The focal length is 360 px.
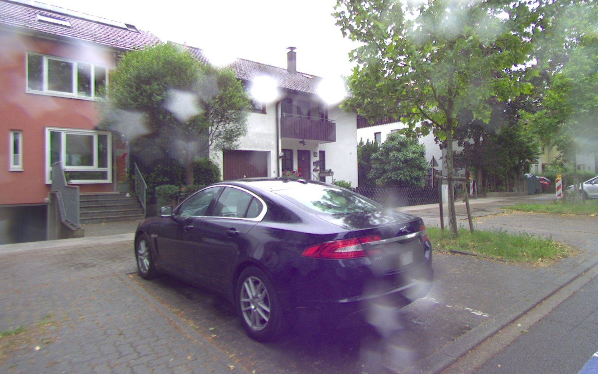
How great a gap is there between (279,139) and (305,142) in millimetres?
3035

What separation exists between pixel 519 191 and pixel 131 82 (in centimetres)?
2629

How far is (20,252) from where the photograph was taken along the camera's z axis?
23.6 feet

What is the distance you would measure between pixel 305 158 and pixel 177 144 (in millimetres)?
8941

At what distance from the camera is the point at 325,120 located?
21236 millimetres

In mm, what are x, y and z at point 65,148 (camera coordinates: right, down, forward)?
(-8986, -1420, 14343)

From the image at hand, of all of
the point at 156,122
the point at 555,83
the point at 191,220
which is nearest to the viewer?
the point at 191,220

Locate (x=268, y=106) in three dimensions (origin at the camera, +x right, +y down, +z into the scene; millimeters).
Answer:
(-1426, -3681, 17267)

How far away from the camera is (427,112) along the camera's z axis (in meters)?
8.27

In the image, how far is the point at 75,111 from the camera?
48.0 feet

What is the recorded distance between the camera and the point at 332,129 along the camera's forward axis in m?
19.7

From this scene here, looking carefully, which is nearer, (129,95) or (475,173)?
(129,95)

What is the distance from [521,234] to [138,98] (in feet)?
34.2

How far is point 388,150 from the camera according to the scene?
20867 millimetres

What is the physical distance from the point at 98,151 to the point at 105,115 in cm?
824

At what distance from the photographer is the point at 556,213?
1383 centimetres

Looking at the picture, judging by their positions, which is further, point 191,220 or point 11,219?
point 11,219

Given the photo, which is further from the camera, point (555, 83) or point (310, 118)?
point (310, 118)

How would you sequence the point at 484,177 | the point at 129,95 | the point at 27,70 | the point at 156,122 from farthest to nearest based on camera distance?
the point at 484,177
the point at 27,70
the point at 156,122
the point at 129,95

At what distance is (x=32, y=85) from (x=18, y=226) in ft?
22.3

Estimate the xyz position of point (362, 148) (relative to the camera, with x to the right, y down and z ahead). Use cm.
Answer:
(547, -321, 3091)

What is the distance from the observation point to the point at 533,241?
682cm

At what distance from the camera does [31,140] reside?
13802 mm
